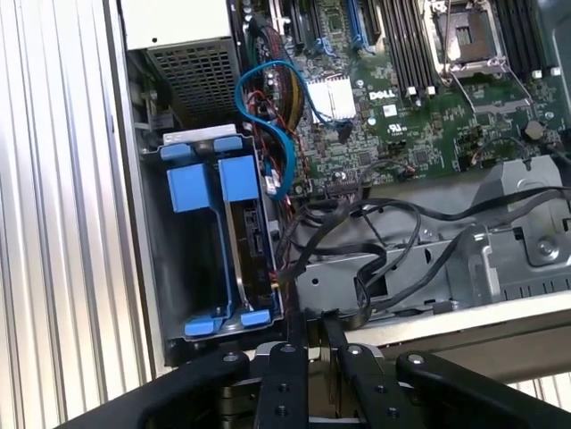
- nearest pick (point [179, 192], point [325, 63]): Point [179, 192].
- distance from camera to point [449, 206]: 37.0 cm.
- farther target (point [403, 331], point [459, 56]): Point [459, 56].
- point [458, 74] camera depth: 36.2 cm.
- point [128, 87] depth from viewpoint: 21.0 cm.
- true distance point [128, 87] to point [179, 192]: 7.1 cm.
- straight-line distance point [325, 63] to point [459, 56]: 14.3 cm.
